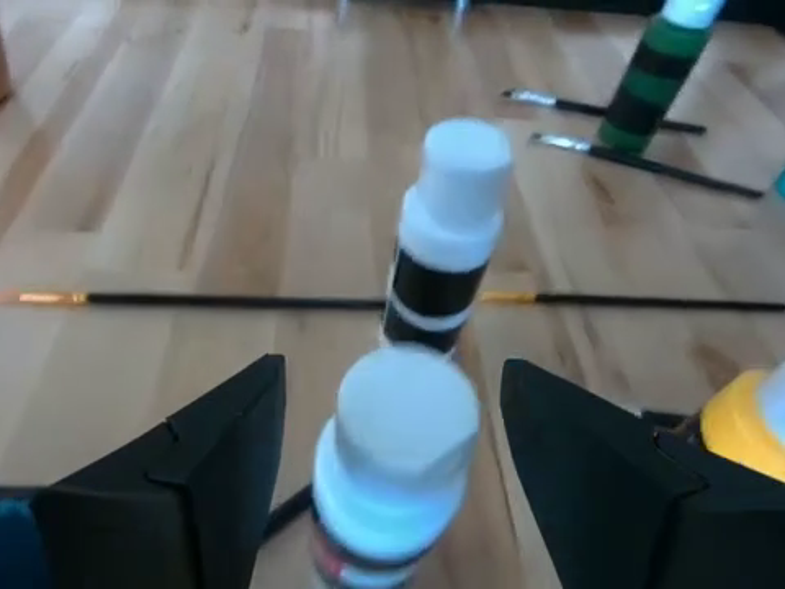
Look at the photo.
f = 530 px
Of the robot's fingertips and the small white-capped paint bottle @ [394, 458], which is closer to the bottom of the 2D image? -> the small white-capped paint bottle @ [394, 458]
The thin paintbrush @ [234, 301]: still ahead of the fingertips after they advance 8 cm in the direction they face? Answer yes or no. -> yes
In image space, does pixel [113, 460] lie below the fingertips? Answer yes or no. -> yes
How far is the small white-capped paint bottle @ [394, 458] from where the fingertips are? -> 2.0 cm
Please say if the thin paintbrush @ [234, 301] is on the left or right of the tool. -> left
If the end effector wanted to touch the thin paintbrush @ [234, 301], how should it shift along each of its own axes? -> 6.2 cm left, then 2.6 cm down, then 12.4 cm forward
